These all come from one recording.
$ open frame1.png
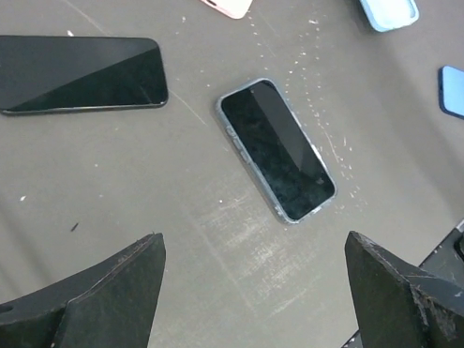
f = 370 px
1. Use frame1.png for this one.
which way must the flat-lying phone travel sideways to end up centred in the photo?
right
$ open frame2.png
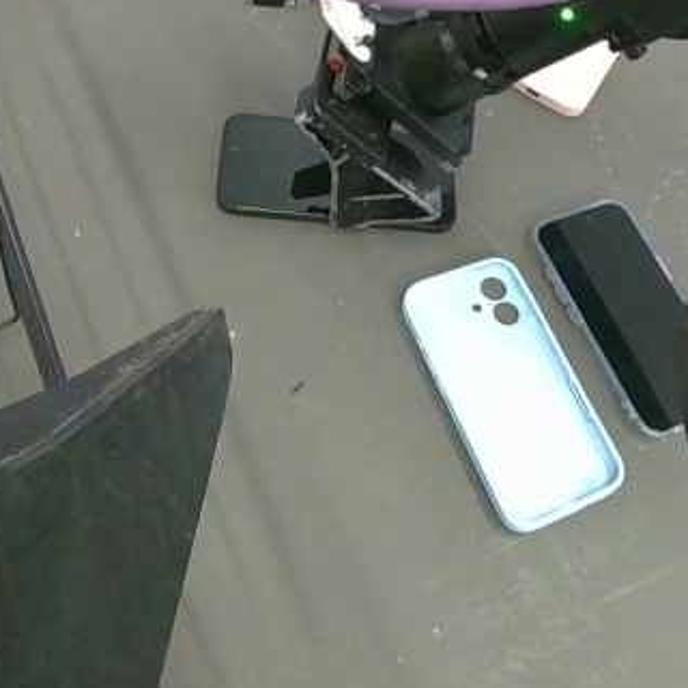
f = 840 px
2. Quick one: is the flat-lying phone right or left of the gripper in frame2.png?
right
